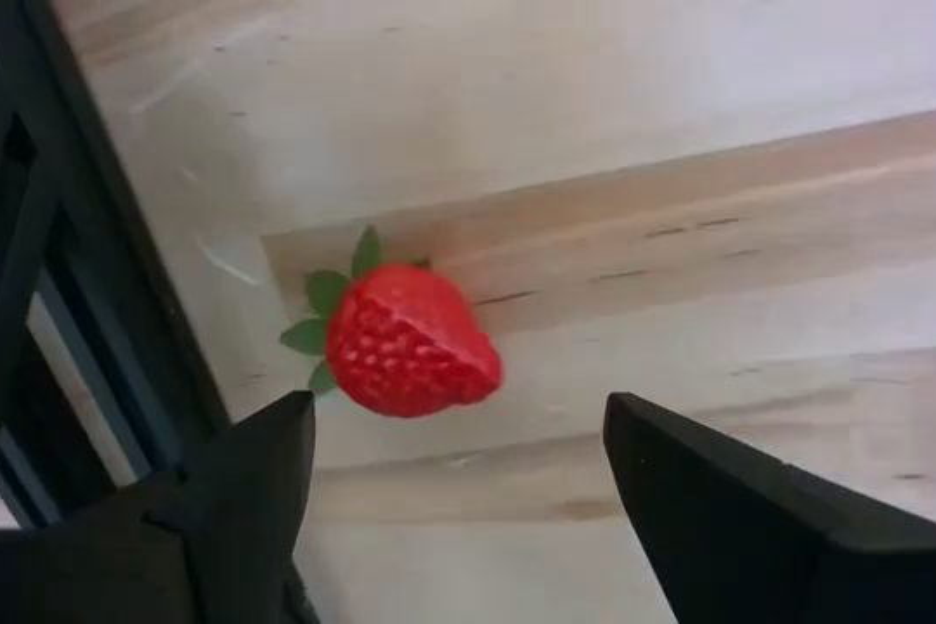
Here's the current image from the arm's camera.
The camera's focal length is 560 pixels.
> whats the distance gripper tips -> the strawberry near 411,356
0.015 m.
